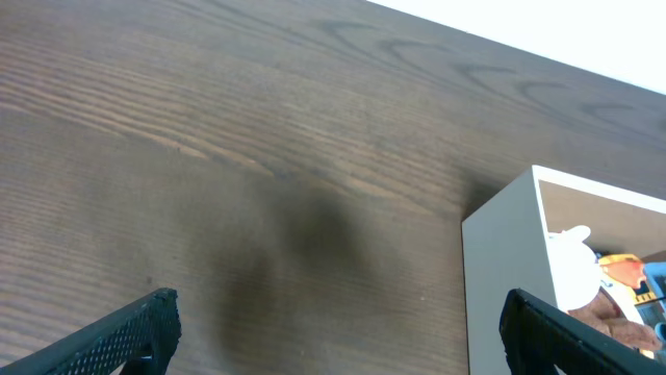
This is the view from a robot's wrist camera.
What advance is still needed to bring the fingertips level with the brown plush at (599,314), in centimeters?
roughly 10.2 centimeters
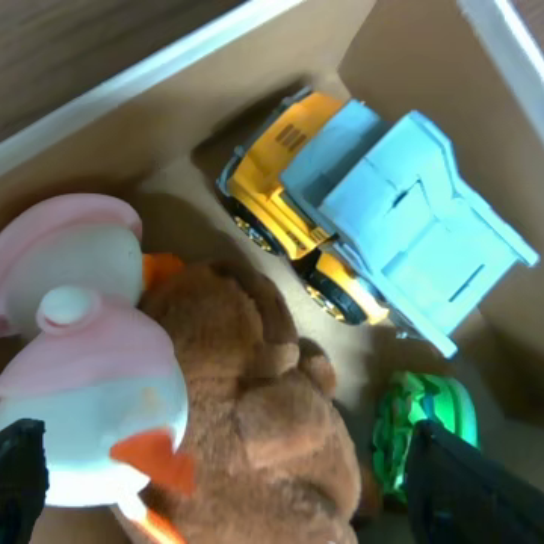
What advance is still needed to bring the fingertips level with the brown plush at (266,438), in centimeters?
roughly 4.0 centimeters
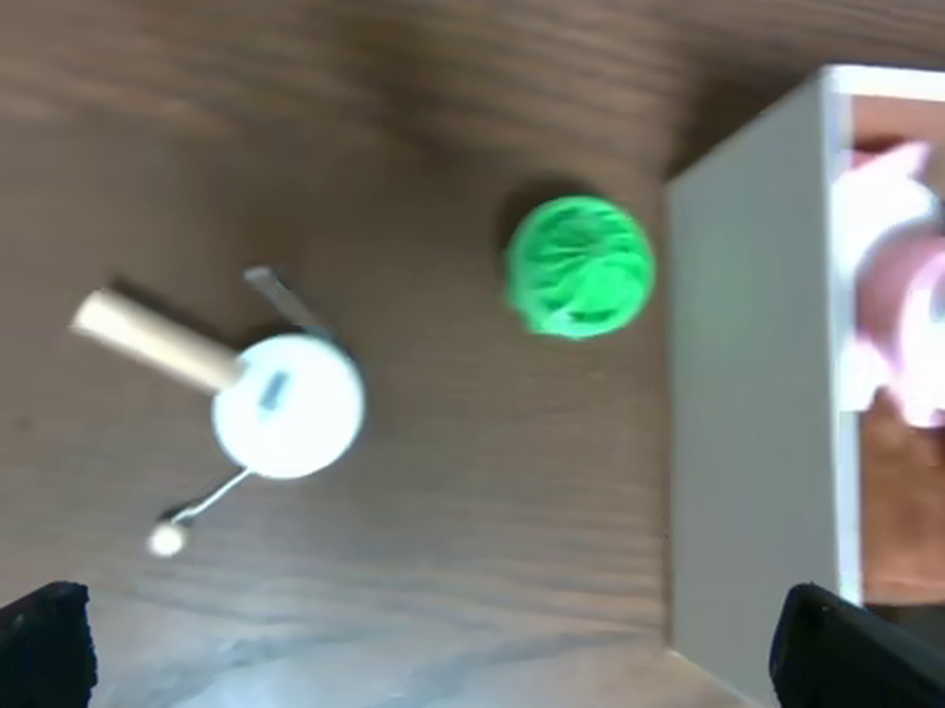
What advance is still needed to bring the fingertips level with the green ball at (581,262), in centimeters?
roughly 17.9 centimeters
